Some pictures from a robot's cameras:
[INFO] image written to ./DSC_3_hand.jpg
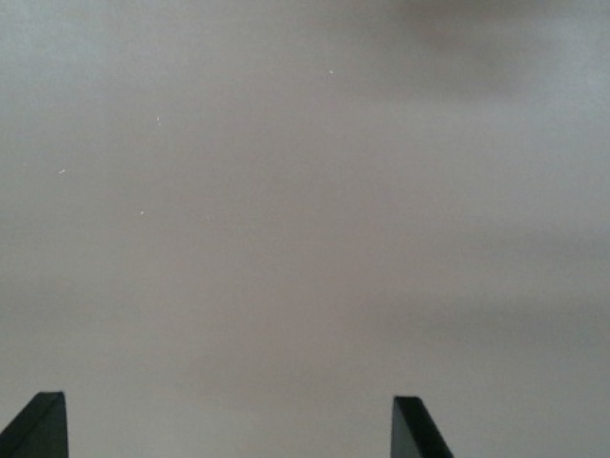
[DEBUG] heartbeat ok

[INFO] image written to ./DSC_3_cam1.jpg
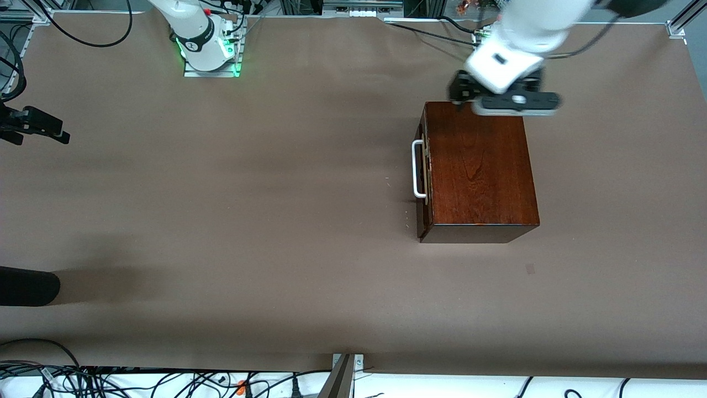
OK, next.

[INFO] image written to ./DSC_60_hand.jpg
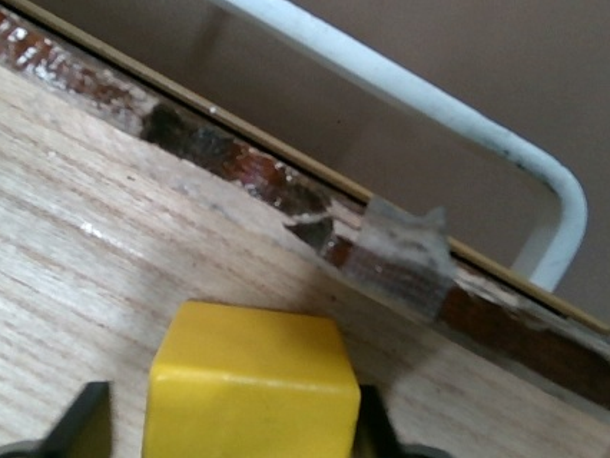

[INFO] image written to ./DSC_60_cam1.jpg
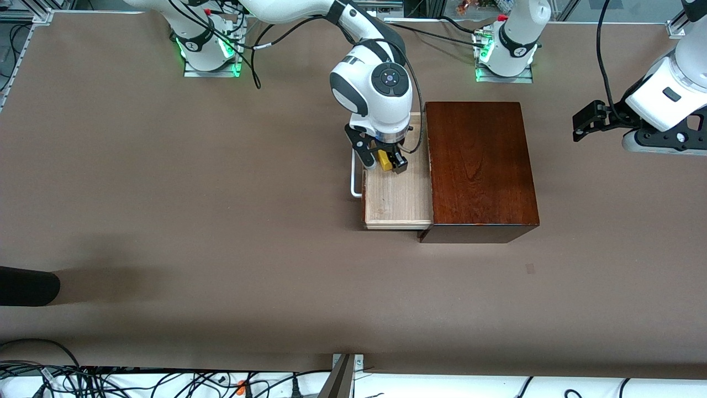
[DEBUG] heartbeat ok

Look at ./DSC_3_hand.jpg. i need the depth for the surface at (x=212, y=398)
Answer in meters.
Roughly 0.599 m.
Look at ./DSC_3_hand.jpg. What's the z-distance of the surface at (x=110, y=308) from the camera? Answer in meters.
Roughly 0.574 m.
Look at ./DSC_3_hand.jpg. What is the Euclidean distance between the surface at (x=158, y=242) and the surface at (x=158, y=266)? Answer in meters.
Roughly 0.026 m.
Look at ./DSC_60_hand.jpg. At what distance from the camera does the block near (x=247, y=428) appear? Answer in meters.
Roughly 0.132 m.
